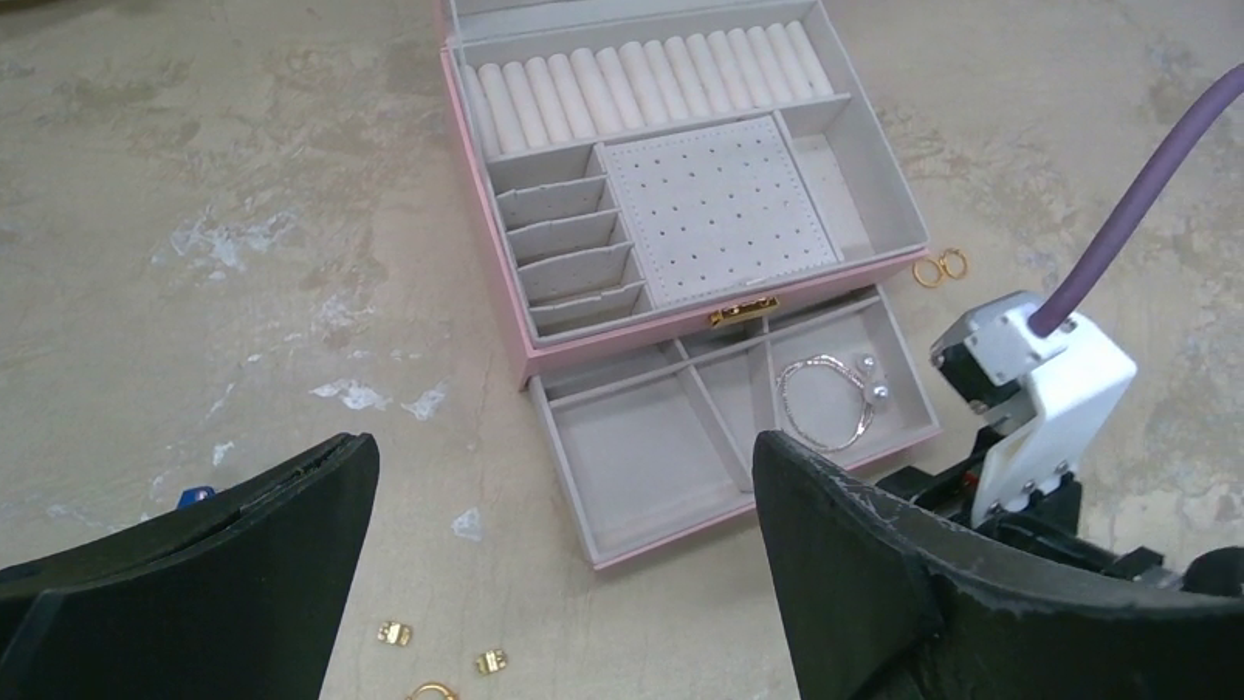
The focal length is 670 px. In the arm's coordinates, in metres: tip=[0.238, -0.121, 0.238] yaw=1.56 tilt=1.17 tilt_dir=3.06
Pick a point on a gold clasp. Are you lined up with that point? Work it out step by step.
Gold clasp: at (762, 305)
Where the gripper would land, going straight down: (511, 516)
Offset right in the picture ≈ 0.119 m
Offset up in the picture ≈ 0.100 m
Picture right, in the arm's axes = (cos(yaw), sin(yaw)) = (cos(1.56), sin(1.56)) = (0.011, 1.000)
Picture up, in the arm's axes = (-sin(yaw), cos(yaw)) = (-1.000, 0.011)
Move = offset right × picture right + offset up × picture up = 0.119 × (0.011, 1.000) + 0.100 × (-1.000, 0.011) = (-0.099, 0.120) m
Target = tip + move = (0.238, -0.121) + (-0.099, 0.120) = (0.139, -0.001) m
Length of the move = √((-0.099)² + 0.120²) = 0.156 m
Lined up (within 0.02 m)? 0.156 ≥ 0.02, so no
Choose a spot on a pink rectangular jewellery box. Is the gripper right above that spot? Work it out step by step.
Pink rectangular jewellery box: at (694, 211)
Where the gripper would land, going straight down: (511, 516)
Offset right in the picture ≈ 0.084 m
Offset up in the picture ≈ 0.150 m
Picture right, in the arm's axes = (cos(yaw), sin(yaw)) = (cos(1.56), sin(1.56)) = (0.011, 1.000)
Picture up, in the arm's axes = (-sin(yaw), cos(yaw)) = (-1.000, 0.011)
Move = offset right × picture right + offset up × picture up = 0.084 × (0.011, 1.000) + 0.150 × (-1.000, 0.011) = (-0.149, 0.086) m
Target = tip + move = (0.238, -0.121) + (-0.149, 0.086) = (0.089, -0.035) m
Length of the move = √((-0.149)² + 0.086²) = 0.172 m
Lined up (within 0.02 m)? 0.172 ≥ 0.02, so no
